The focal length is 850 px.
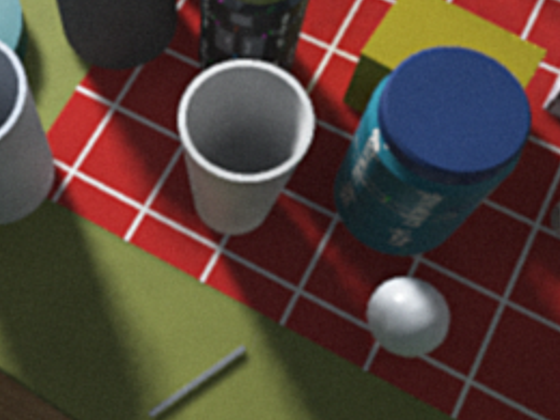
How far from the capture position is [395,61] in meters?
0.50

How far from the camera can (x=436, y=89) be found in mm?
424

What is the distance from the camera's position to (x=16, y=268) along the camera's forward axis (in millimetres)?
500

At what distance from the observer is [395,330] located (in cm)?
47.6

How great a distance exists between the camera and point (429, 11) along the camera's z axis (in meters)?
0.51

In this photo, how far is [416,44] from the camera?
0.51 m

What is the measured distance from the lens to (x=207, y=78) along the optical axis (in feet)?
1.41

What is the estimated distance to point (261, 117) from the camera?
0.47 m
